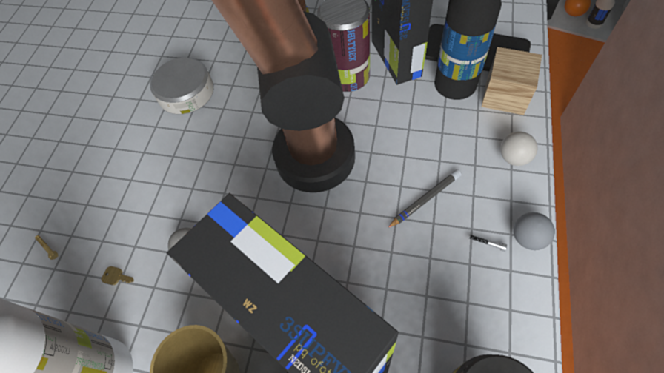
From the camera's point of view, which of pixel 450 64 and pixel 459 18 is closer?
pixel 459 18

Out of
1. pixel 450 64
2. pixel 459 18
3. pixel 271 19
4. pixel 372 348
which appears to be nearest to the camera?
pixel 372 348

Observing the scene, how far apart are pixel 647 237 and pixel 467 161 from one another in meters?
0.47

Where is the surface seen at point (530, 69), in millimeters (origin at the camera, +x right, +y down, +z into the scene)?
(253, -149, 569)

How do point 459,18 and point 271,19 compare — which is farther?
point 459,18

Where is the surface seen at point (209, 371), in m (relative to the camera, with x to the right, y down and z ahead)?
(-0.130, 0.196, 0.473)

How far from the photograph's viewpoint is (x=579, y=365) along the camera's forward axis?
3.292 feet

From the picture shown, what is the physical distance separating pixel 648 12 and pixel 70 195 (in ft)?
3.62

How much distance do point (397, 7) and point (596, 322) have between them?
2.675 ft

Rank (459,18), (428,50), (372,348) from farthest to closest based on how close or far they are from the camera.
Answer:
(428,50) > (459,18) > (372,348)

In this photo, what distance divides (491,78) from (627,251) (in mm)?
543

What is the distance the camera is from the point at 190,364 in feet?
1.51

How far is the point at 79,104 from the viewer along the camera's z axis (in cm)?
67.7

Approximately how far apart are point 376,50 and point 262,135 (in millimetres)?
222

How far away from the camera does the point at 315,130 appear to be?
19.32 inches

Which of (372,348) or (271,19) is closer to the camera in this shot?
(372,348)

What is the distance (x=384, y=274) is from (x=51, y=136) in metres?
0.52

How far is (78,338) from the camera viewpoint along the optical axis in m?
0.40

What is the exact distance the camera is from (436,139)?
0.60 metres

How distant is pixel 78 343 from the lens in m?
0.40

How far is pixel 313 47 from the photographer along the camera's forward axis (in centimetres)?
41.0

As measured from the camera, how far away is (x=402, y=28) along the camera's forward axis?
55.5 cm

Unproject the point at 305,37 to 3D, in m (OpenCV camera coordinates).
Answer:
(-0.023, -0.132, 0.396)
